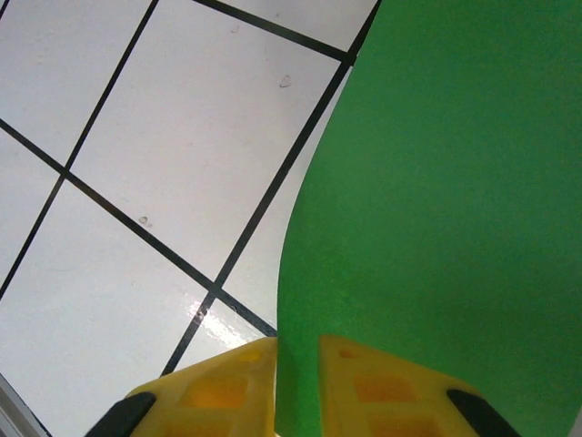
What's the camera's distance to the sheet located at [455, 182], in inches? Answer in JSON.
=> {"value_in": 4}
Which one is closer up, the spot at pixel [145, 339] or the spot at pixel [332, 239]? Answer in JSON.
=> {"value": "spot at pixel [332, 239]"}
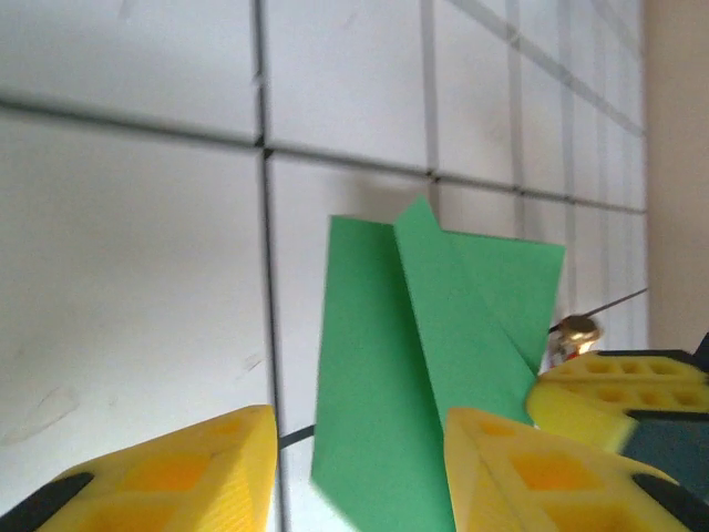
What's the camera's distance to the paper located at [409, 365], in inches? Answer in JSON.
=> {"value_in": 7}
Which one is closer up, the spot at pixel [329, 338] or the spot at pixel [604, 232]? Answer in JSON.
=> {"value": "spot at pixel [329, 338]"}
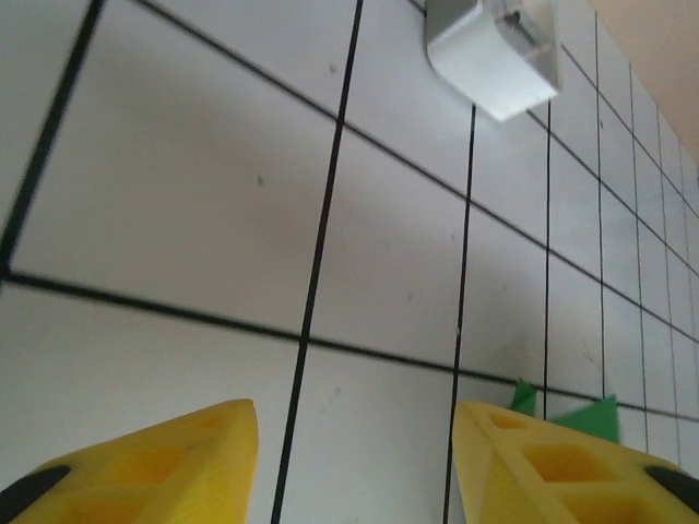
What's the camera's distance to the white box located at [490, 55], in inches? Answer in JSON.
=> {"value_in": 9}
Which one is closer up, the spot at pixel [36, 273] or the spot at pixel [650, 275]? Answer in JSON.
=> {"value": "spot at pixel [36, 273]"}
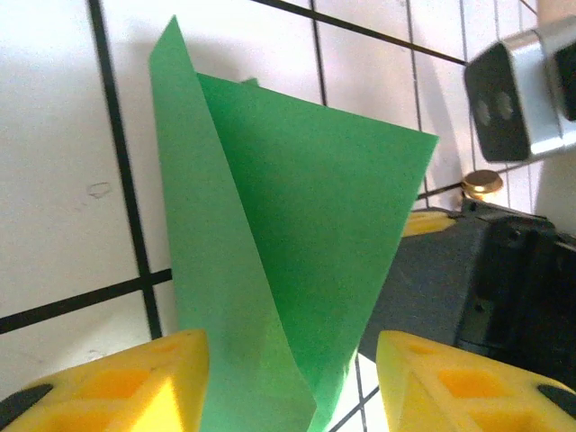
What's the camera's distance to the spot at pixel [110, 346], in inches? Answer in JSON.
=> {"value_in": 4}
